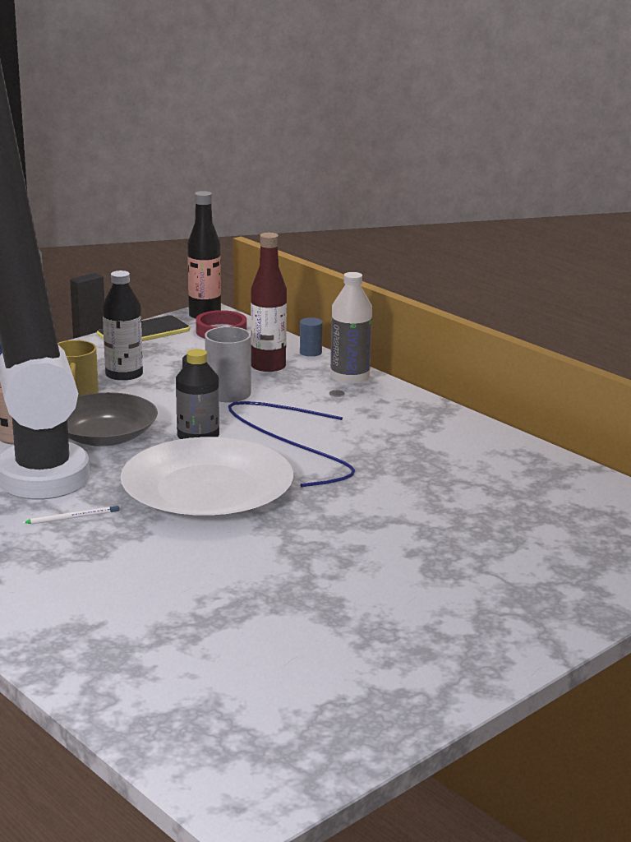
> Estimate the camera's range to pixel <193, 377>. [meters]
2.12 m
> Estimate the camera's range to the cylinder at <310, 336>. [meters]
2.46 m
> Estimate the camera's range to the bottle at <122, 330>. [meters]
2.33 m
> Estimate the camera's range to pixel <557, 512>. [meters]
1.97 m
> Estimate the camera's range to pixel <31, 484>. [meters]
1.97 m
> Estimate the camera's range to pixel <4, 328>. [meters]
1.90 m
